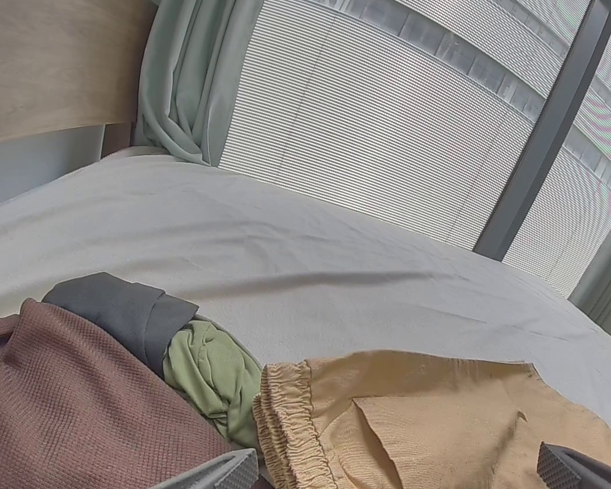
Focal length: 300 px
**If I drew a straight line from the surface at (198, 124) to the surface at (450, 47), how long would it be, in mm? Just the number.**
986

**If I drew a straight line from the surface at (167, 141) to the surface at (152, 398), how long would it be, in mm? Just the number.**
952

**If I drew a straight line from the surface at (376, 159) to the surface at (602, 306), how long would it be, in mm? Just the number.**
1702

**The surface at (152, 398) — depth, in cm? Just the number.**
19.3

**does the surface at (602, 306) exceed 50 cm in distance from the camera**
Yes.

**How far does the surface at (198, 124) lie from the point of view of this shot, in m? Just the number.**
1.018

